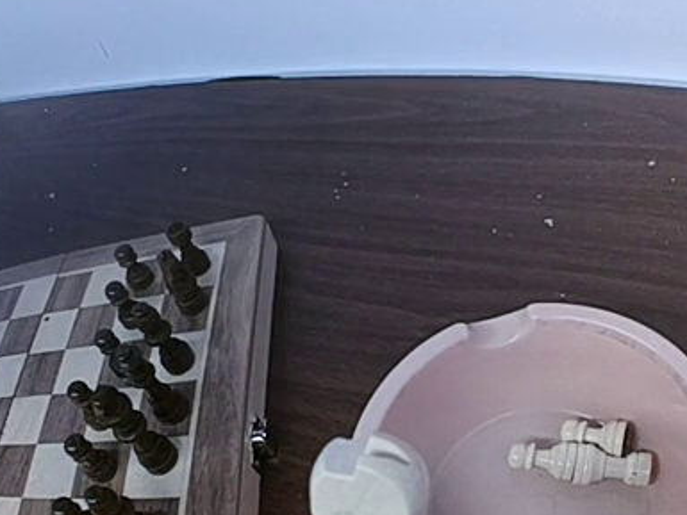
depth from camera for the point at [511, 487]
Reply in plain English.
From the viewpoint of this photo, the point at [511, 487] is 22.7cm away.
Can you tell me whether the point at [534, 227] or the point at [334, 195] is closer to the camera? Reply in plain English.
Comparing how far the point at [534, 227] and the point at [334, 195] are from the camera, the nearer is the point at [534, 227].
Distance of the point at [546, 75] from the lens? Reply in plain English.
From the lens, the point at [546, 75] is about 44.2cm away.
